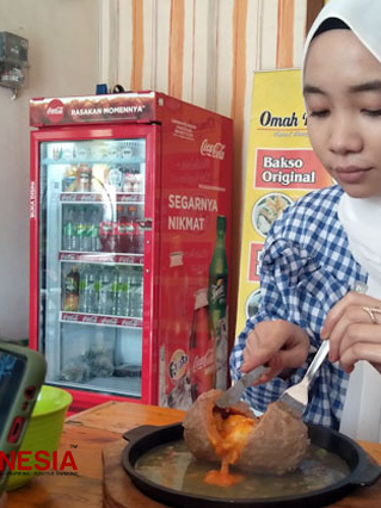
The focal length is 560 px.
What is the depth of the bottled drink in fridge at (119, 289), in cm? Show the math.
Endpoints: (120, 269), (119, 315)
Actual span ≈ 27.6 cm
Apparent span = √((120 − 119)² + (315 − 269)²) = 46 px
Depth = focal length × actual span / apparent span = 560 × 27.6 / 46 = 336.0 cm
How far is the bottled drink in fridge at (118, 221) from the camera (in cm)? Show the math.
Endpoints: (118, 204), (118, 252)
Actual span ≈ 27.0 cm
Apparent span = 252 − 204 = 48 px
Depth = focal length × actual span / apparent span = 560 × 27.0 / 48 = 315.0 cm
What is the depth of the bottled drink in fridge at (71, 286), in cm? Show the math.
Endpoints: (72, 266), (72, 311)
Actual span ≈ 26.6 cm
Apparent span = 311 − 266 = 45 px
Depth = focal length × actual span / apparent span = 560 × 26.6 / 45 = 331.0 cm
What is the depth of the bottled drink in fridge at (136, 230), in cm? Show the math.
Endpoints: (137, 205), (136, 253)
Actual span ≈ 26.3 cm
Apparent span = √((137 − 136)² + (253 − 205)²) = 48 px
Depth = focal length × actual span / apparent span = 560 × 26.3 / 48 = 306.8 cm
